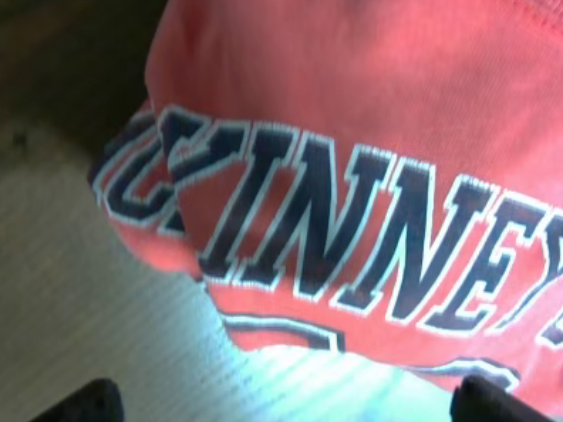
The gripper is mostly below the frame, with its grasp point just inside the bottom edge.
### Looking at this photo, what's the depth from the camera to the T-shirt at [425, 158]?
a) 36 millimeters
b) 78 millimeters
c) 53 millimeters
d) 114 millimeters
d) 114 millimeters

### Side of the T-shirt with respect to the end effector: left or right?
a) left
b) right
b) right

